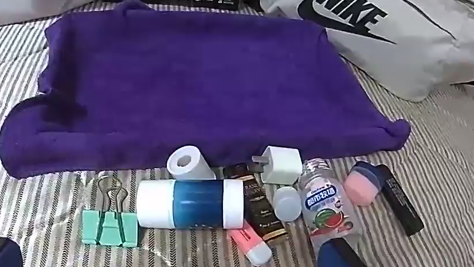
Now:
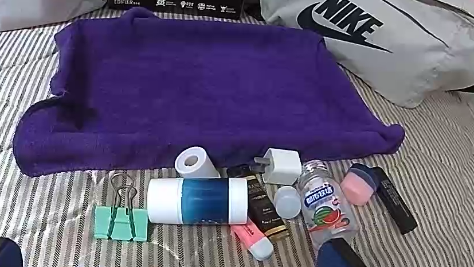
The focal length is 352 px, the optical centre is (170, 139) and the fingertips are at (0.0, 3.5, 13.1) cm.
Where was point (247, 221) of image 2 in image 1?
[244, 225]
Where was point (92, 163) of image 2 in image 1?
[80, 164]
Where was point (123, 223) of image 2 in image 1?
[112, 228]
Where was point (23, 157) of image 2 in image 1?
[8, 159]
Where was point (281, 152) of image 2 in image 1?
[281, 150]
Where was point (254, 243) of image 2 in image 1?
[252, 248]
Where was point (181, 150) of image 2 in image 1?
[174, 149]
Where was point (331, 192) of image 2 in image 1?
[334, 193]
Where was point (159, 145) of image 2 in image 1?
[150, 144]
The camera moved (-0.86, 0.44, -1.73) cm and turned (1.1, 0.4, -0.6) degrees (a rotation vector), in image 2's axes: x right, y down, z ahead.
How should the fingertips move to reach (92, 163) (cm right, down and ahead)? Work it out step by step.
In image 1: (80, 164)
Lens distortion: small
With the camera's turn undone = (80, 164) rotated by (-1.1, -0.4, 0.6) degrees = (77, 170)
Parallax in x = 77 - 92 = -15 px
Pixels from centre = 77 - 170 = -93 px
Depth = (focal length * move right - pixels from centre * move ahead) / parallax = (352 * (-0.86) - (-93) * (-1.73)) / (-15) = (-302.72 - 160.89) / (-15) = -463.61 / (-15) = 30.9 cm
Right of the camera ~ -7.0 cm
Down from the camera ~ 2.2 cm
From the fingertips = (right, down, depth) - fingertips = (-7.0, 2.2, 30.9) - (0.0, 3.5, 13.1) = (-7.0, -1.3, 17.8) cm
Between the fingers? no
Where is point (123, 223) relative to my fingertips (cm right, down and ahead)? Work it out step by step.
In image 1: (112, 228)
Lens distortion: small
With the camera's turn undone = (112, 228) rotated by (-1.1, -0.4, 0.6) degrees = (108, 235)
Parallax in x = 108 - 123 = -15 px
Pixels from centre = 108 - 170 = -62 px
Depth = (focal length * move right - pixels from centre * move ahead) / parallax = (352 * (-0.86) - (-62) * (-1.73)) / (-15) = (-302.72 - 107.26) / (-15) = -409.98 / (-15) = 27.3 cm
Right of the camera ~ -3.8 cm
Down from the camera ~ 6.7 cm
From the fingertips = (right, down, depth) - fingertips = (-3.8, 6.7, 27.3) - (0.0, 3.5, 13.1) = (-3.8, 3.2, 14.2) cm
Between the fingers? no
